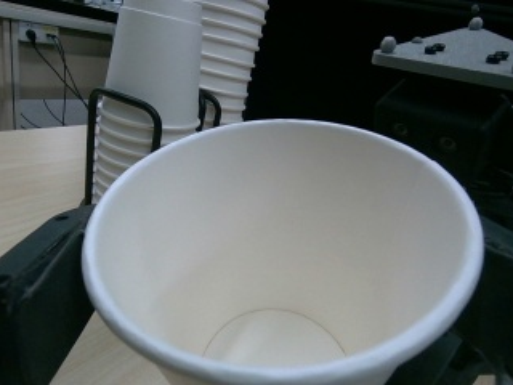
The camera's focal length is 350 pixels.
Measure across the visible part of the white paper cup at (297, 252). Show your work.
Physical span ≈ 7.2 cm
Opposite edges: (82, 252), (481, 252)
Span in pixels = 481 − 82 = 399 px
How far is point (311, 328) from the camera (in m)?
0.121
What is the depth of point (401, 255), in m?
0.082
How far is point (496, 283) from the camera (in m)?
0.063
